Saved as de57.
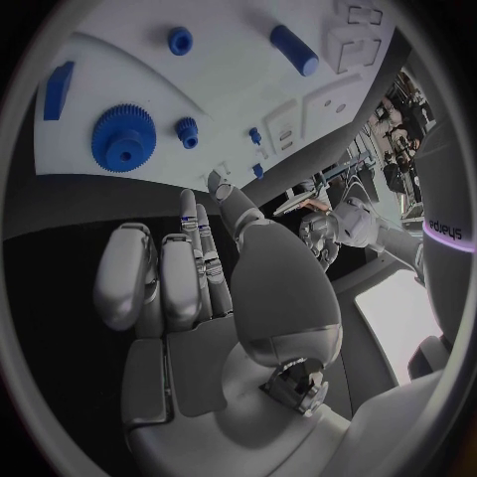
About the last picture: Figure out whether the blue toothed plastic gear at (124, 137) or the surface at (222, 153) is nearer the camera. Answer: The blue toothed plastic gear at (124, 137).
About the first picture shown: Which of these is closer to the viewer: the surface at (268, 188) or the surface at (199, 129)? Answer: The surface at (199, 129).
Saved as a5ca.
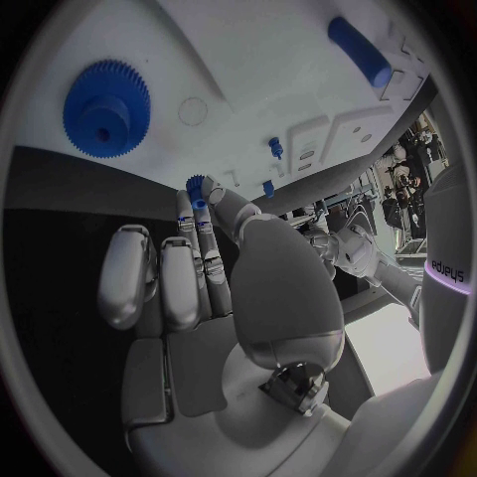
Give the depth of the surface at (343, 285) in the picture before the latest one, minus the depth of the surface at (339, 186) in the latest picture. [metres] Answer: 1.752 m.
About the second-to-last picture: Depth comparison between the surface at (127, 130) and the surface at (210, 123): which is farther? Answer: The surface at (210, 123).
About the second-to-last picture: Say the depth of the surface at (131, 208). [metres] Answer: Approximately 0.195 m.
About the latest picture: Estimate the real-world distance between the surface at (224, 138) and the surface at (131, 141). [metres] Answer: Approximately 0.085 m.
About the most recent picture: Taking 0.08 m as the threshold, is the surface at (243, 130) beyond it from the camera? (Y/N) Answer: Y.
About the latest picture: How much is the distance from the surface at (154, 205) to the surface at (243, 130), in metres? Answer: Approximately 0.170 m.
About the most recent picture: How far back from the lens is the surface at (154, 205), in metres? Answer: Approximately 0.199 m.
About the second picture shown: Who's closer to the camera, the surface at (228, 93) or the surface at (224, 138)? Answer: The surface at (228, 93).
